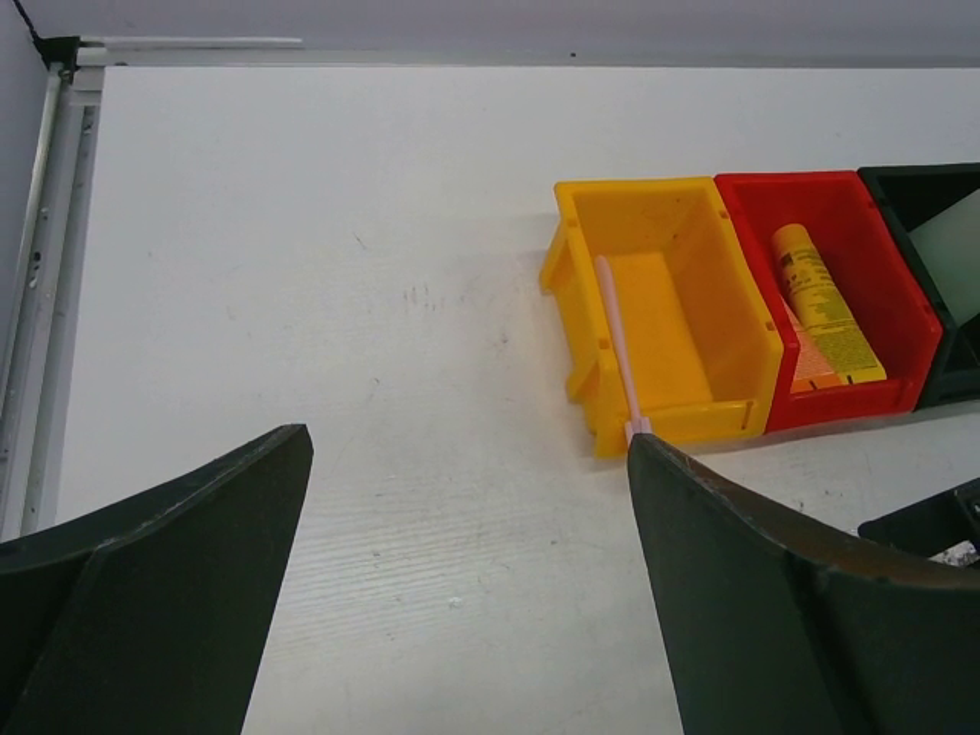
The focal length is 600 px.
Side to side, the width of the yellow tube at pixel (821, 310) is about 36 millimeters.
